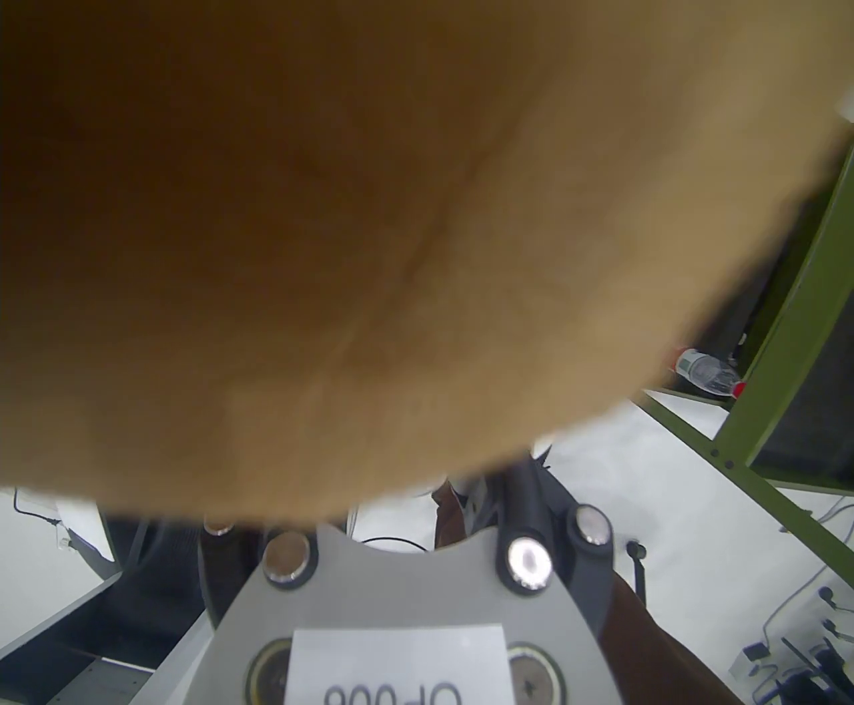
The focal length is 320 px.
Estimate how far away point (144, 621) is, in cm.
48.9
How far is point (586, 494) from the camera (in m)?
0.996
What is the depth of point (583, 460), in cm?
95.3
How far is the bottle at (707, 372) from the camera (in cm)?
63.1
